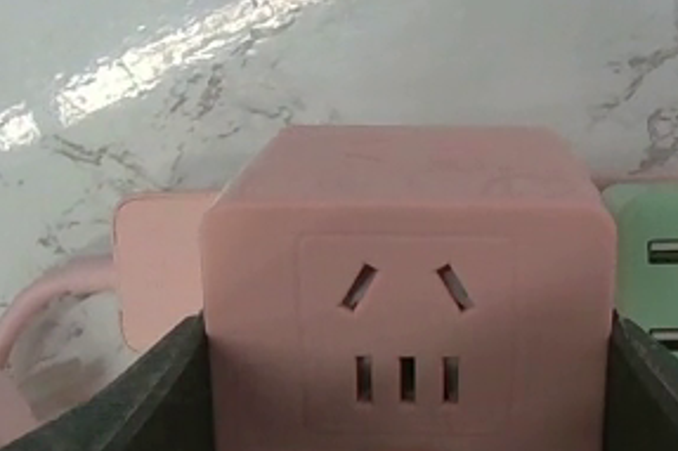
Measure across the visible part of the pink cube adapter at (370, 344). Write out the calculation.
Actual size ≈ 5.8 cm
Edges: (211, 342), (606, 348)
Size in pixels = √((606 - 211)² + (348 - 342)²) = 395 px
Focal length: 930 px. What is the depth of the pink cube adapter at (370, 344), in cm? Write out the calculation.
Depth = focal length · actual size / size in pixels = 930 · 5.8 / 395 = 13.7 cm
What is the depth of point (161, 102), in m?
0.264
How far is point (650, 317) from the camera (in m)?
0.186
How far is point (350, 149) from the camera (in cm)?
16.5
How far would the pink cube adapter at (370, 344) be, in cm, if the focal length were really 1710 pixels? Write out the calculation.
Depth = focal length · actual size / size in pixels = 1710 · 5.8 / 395 = 25.1 cm
